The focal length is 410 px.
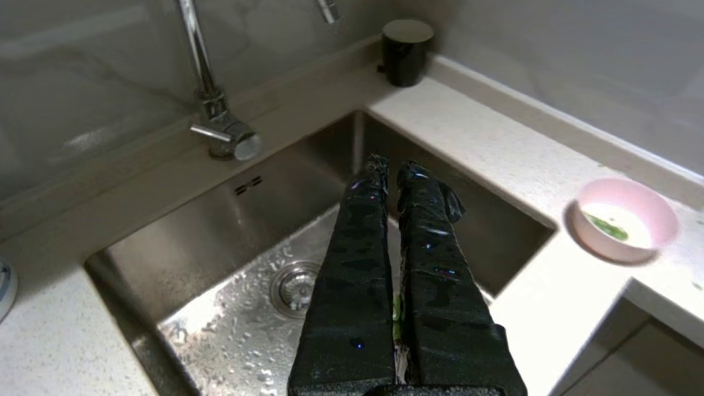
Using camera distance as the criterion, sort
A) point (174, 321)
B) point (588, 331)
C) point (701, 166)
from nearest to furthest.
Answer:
1. point (588, 331)
2. point (701, 166)
3. point (174, 321)

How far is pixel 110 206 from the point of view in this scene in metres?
0.58

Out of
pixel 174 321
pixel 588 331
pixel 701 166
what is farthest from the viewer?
pixel 174 321

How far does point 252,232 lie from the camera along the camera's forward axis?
71.8 cm

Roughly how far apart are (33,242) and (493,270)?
0.68m

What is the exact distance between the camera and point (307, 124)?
2.334 feet

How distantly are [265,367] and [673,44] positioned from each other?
70.9cm

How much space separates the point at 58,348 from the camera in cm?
43.6

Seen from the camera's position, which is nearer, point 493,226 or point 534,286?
point 534,286

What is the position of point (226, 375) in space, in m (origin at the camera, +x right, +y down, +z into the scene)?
(-0.191, 0.269, 0.616)

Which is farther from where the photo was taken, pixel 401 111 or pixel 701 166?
pixel 401 111

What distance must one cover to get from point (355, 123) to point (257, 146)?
0.23 meters

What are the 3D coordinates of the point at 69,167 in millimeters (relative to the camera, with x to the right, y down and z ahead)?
(-383, -42, 557)

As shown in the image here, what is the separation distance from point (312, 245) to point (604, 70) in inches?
21.61

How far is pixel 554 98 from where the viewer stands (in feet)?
2.18

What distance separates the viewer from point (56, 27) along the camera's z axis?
46.8 centimetres

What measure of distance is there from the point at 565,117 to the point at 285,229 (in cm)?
51.4

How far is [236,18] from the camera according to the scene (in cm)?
61.6

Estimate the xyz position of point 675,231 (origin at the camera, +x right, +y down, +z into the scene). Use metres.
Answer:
(0.395, 0.041, 0.504)

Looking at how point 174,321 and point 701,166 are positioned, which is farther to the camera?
point 174,321

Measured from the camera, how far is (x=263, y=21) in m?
0.65

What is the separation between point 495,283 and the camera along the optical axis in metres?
0.71

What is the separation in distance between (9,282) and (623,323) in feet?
2.57
